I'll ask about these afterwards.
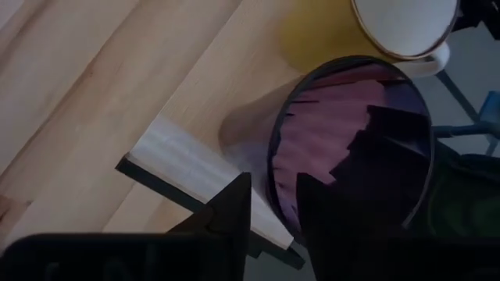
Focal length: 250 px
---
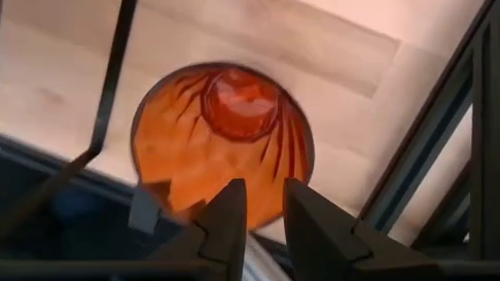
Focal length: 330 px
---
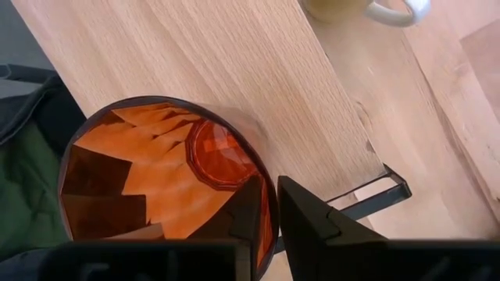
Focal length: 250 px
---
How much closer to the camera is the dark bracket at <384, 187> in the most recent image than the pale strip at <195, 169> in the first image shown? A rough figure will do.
81mm
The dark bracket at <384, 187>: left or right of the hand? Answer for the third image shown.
Right
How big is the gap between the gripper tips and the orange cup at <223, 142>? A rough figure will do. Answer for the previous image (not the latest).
151mm
